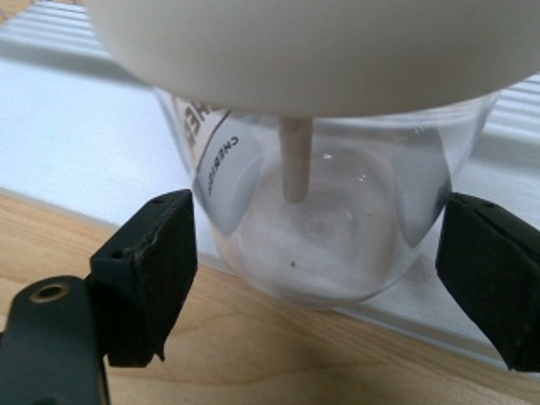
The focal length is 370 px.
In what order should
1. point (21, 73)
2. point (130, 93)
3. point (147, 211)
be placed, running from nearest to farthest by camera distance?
point (147, 211) < point (130, 93) < point (21, 73)

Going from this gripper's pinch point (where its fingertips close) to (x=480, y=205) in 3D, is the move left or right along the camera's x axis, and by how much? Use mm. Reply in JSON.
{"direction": "right", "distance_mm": 37}

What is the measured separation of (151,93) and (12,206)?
8.6cm

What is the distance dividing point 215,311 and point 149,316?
0.224 ft

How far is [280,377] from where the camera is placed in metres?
0.122

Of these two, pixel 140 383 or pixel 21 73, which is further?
pixel 21 73

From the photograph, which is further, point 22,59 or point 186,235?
point 22,59

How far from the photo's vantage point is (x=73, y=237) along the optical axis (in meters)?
0.165

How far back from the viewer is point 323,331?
0.129 metres

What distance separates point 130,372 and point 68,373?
0.088m

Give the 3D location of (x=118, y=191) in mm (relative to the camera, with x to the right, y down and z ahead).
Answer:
(-63, -5, 157)

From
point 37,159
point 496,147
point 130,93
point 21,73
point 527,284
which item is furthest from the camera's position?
point 21,73

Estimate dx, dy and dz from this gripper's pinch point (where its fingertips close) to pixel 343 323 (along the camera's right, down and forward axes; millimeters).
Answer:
(13, 37, 19)

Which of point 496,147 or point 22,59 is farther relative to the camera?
point 22,59

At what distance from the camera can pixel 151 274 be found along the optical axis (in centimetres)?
7.3

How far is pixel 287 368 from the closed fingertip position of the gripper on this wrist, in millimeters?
51

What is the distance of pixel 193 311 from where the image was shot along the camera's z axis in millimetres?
138

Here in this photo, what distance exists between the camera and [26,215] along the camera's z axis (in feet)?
0.573

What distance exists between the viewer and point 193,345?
0.430ft

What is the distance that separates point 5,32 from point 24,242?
6.85 inches

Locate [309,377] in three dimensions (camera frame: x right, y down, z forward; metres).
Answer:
(0.013, 0.058, 0.121)

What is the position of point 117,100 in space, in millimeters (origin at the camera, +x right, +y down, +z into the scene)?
(-80, -54, 197)

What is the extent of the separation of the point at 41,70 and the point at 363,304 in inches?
8.90

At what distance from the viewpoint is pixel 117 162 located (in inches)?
6.61

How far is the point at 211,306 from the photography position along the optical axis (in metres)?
0.139

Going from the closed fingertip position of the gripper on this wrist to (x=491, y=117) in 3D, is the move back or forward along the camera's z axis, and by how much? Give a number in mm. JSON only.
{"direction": "forward", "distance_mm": 53}
